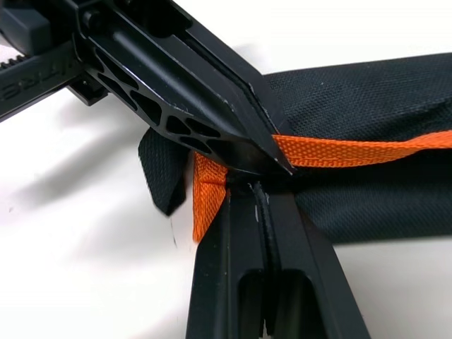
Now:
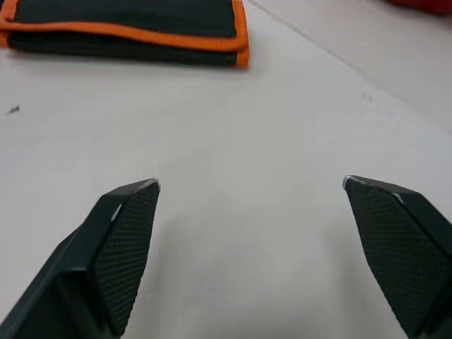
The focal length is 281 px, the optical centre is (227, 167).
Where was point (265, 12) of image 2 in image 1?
out of view
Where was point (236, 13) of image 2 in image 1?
out of view
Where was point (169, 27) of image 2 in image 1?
out of view
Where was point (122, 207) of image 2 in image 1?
on the gripper
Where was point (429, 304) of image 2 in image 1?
on the gripper
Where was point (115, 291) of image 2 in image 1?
on the gripper
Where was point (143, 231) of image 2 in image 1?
on the gripper
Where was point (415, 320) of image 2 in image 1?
on the gripper
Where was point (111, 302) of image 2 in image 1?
on the gripper
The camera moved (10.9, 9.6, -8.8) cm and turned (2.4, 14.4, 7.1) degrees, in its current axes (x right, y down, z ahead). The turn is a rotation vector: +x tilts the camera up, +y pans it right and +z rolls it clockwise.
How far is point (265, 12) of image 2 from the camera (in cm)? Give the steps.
Match in image 1: out of view, so can't triangulate
Estimated depth ≈ 26.0 cm
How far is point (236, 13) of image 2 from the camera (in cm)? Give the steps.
Match in image 1: out of view, so can't triangulate
Estimated depth ≈ 21.2 cm
